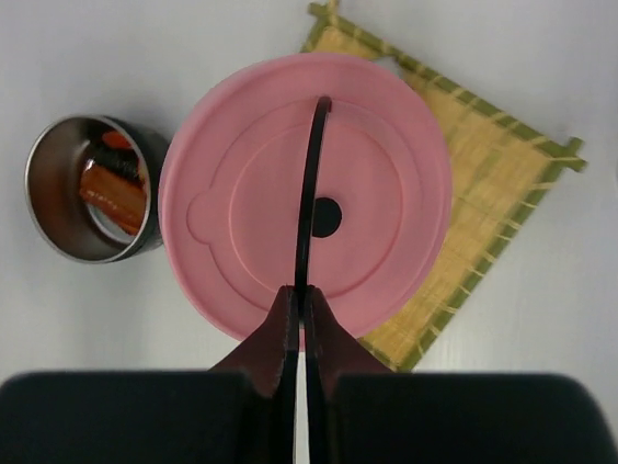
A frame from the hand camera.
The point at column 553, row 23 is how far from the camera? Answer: 30.4 cm
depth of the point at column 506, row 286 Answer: 32.9 cm
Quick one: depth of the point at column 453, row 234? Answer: 32.9 cm
